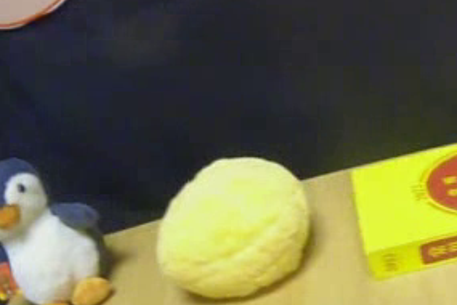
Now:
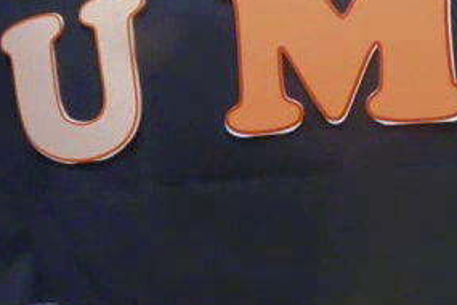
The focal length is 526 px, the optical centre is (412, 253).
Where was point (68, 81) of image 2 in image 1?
out of view
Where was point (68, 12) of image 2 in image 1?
out of view
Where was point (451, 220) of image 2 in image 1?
[444, 5]
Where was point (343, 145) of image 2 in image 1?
out of view
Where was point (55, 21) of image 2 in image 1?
out of view
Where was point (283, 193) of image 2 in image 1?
[251, 0]
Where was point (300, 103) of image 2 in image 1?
out of view
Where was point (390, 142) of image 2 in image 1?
out of view
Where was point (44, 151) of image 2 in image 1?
out of view
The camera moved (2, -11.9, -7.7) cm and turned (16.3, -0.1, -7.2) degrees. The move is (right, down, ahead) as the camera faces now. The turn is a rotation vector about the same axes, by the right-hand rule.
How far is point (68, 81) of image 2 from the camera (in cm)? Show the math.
Same point in image 1: out of view, so can't triangulate
Depth by eye ~ 68.2 cm
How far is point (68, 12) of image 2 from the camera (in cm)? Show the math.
Same point in image 1: out of view, so can't triangulate
Depth by eye ~ 63.0 cm
